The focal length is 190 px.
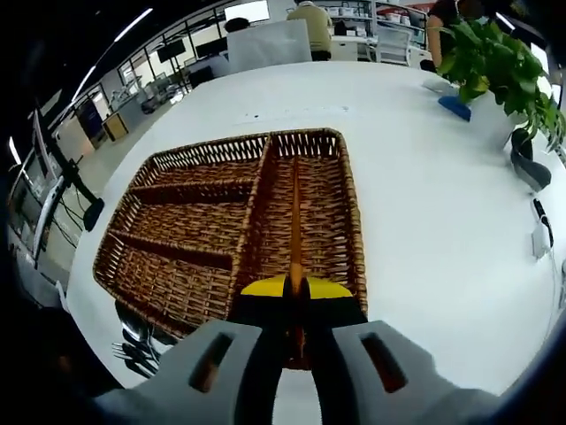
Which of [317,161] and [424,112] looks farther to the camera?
[424,112]

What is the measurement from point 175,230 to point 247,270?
14.2cm

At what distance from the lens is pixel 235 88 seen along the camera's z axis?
1.960 ft

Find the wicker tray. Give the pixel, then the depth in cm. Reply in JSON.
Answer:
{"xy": [158, 270], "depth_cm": 18.6}

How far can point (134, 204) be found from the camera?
0.25 metres

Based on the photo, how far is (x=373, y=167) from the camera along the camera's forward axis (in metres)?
0.27

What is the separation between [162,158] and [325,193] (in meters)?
0.30

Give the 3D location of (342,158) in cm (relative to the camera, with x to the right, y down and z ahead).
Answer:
(5.8, -4.4, 20.9)

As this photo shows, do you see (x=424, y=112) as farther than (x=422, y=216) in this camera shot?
Yes

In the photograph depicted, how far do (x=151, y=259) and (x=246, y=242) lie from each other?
6.59 inches

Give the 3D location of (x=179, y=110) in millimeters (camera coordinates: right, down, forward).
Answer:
(-451, -346, 586)

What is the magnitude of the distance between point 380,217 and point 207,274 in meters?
0.21

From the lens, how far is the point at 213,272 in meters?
0.18

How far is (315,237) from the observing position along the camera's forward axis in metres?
0.20

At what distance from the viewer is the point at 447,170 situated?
242 millimetres

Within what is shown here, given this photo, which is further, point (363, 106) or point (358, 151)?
point (363, 106)

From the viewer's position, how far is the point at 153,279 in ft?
0.58

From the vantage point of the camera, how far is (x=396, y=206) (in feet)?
0.70
